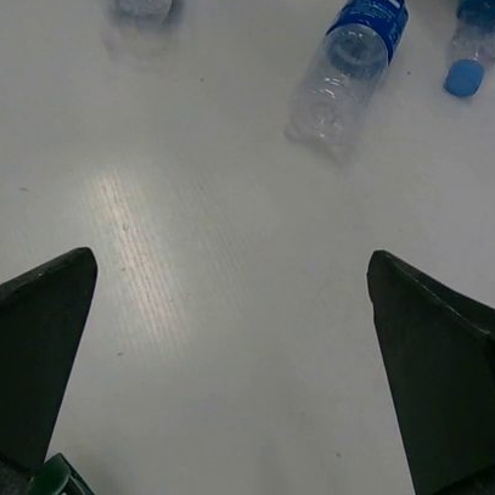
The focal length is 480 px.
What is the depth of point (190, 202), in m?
0.380
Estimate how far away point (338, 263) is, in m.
0.379
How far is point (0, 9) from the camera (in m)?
0.430
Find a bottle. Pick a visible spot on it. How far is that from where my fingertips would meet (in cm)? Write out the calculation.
Where the fingertips would meet: pixel (229, 261), depth: about 14.9 cm
Bottle: pixel (330, 99), depth: about 44.9 cm
Ahead = object depth - fingertip depth = 44.9 - 14.9 = 30.0 cm
Right of the fingertips: about 8.3 cm
Down from the fingertips: about -11.4 cm
Total distance = sqrt(ahead^2 + right^2 + down^2) = sqrt(30.0^2 + 8.3^2 + (-11.4)^2) = 33.1 cm
